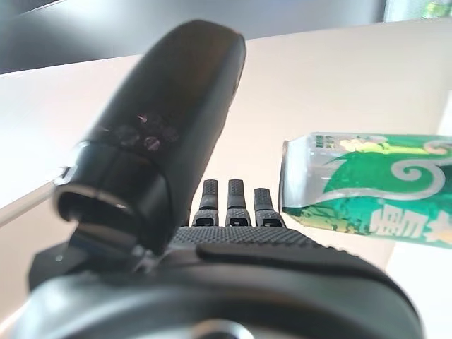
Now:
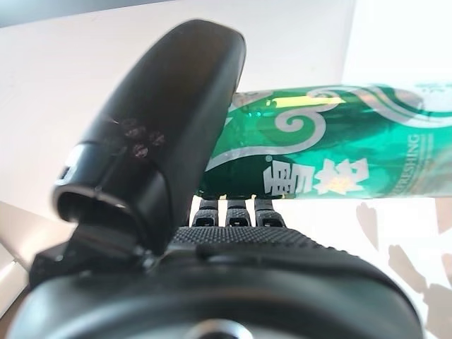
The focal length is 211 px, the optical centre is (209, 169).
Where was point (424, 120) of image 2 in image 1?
out of view
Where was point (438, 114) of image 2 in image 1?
out of view
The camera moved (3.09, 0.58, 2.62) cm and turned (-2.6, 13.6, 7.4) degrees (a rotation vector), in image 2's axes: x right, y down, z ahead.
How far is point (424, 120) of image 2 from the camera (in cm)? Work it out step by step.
In image 1: out of view, so can't triangulate
Depth by eye ≈ 9.3 cm
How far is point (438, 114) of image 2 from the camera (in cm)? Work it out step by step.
In image 1: out of view, so can't triangulate
Depth by eye ≈ 9.2 cm
